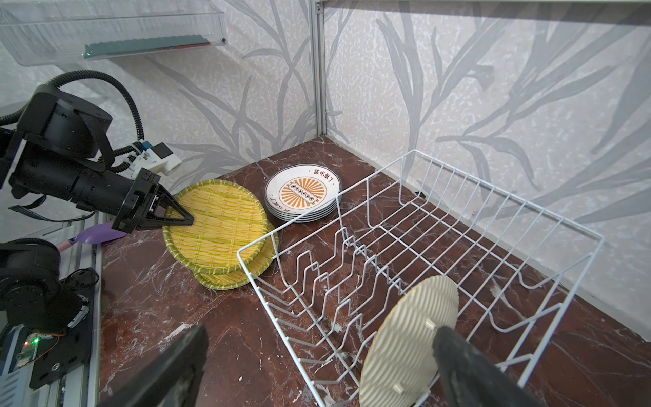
**Question:** If the robot picked up the ribbed cream plate at (401, 368) and carried it to the yellow woven plate at (227, 211), would that object end up farther from the camera or closer to it than where it started?
**Answer:** Farther.

**Question:** Is the ribbed cream plate at (401, 368) to the left or right of the yellow woven plate at (227, 211) in the image?
**Answer:** Right.

**Question:** In this photo, which way must the yellow woven plate at (227, 211) travel vertically to reach the ribbed cream plate at (401, 368): up or down?
**Answer:** Down.

